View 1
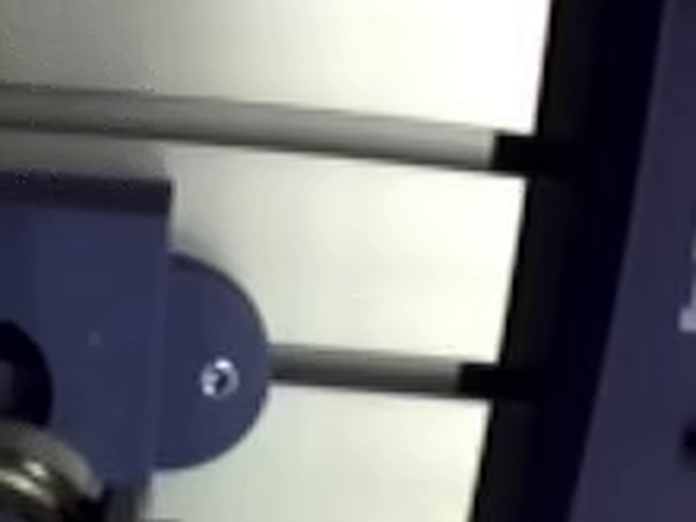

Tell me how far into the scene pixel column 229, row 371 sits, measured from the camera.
In camera coordinates, pixel column 229, row 371 has a depth of 242 millimeters.
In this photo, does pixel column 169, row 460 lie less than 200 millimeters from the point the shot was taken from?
No.
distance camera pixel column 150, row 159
Along the camera's viewing axis, pixel column 150, row 159 is 238 millimeters out.
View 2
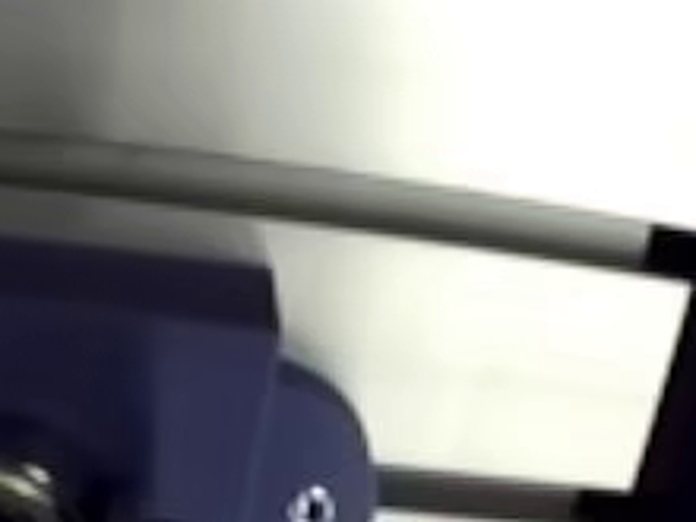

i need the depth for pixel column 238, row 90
Pixel column 238, row 90 sits 180 millimeters from the camera.
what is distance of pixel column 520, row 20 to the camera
From the viewpoint of this photo, pixel column 520, row 20 is 181 millimeters away.
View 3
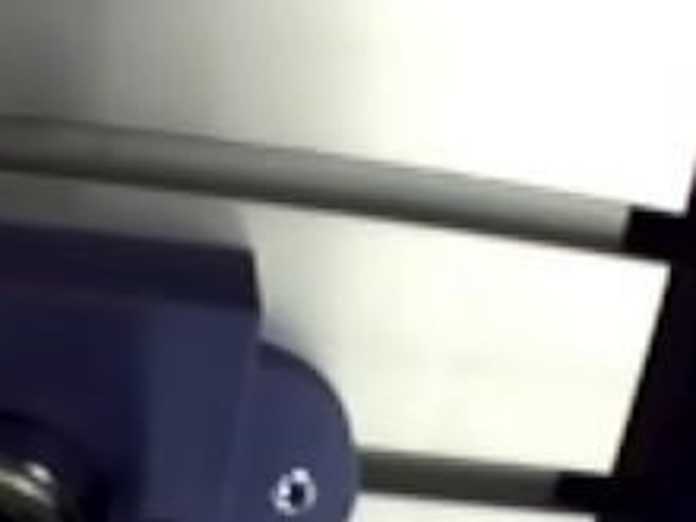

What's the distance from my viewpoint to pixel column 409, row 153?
The distance between the lens and pixel column 409, row 153 is 188 millimeters.
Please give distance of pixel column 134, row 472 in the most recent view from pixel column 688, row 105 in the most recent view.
The straight-line distance between pixel column 134, row 472 in the most recent view and pixel column 688, row 105 in the most recent view is 104 millimeters.
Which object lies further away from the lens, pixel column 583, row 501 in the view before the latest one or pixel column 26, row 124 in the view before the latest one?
Comparing how far pixel column 583, row 501 in the view before the latest one and pixel column 26, row 124 in the view before the latest one are from the camera, the farther is pixel column 583, row 501 in the view before the latest one.
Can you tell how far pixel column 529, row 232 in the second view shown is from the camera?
Pixel column 529, row 232 in the second view shown lies at roughly 202 millimeters from the camera.
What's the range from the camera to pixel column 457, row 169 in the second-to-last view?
In camera coordinates, pixel column 457, row 169 in the second-to-last view has a depth of 188 millimeters.
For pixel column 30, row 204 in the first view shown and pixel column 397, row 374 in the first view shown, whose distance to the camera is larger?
Between pixel column 30, row 204 in the first view shown and pixel column 397, row 374 in the first view shown, the object deeper in the scene is pixel column 397, row 374 in the first view shown.
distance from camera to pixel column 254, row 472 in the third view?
From the lens, pixel column 254, row 472 in the third view is about 193 millimeters away.
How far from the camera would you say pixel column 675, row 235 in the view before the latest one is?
Relative to the camera, pixel column 675, row 235 in the view before the latest one sits at a depth of 206 millimeters.
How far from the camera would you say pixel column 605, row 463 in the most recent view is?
Looking through the camera, pixel column 605, row 463 in the most recent view is about 213 millimeters away.
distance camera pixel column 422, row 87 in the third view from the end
Along the camera's viewing axis, pixel column 422, row 87 in the third view from the end is 238 millimeters out.
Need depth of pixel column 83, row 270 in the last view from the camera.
In camera coordinates, pixel column 83, row 270 in the last view has a depth of 172 millimeters.
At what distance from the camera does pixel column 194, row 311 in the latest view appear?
The photo places pixel column 194, row 311 in the latest view at a depth of 167 millimeters.
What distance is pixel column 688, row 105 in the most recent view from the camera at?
By my estimate, pixel column 688, row 105 in the most recent view is 190 millimeters from the camera.
